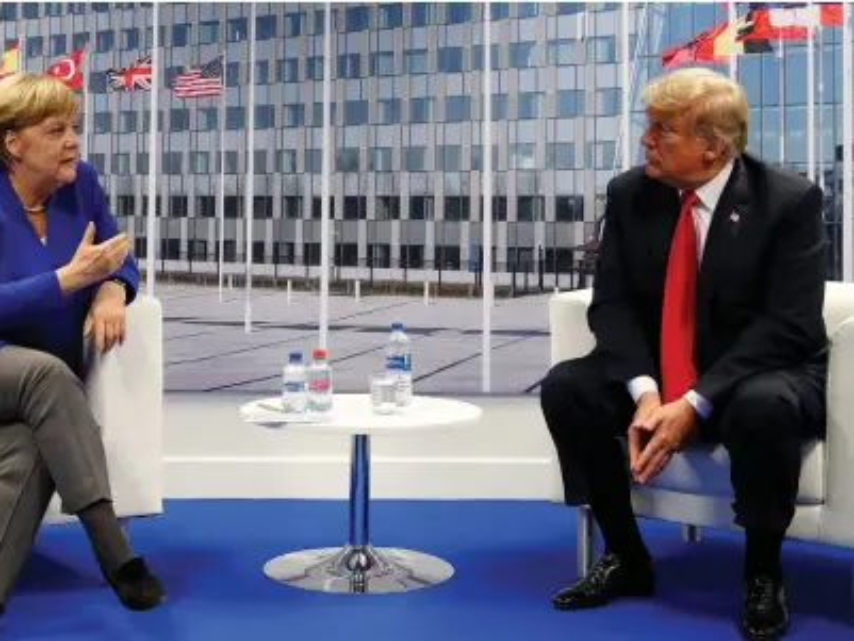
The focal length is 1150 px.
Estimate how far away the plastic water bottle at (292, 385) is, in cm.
272.5
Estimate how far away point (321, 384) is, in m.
2.721
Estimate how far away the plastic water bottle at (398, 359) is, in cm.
286.1
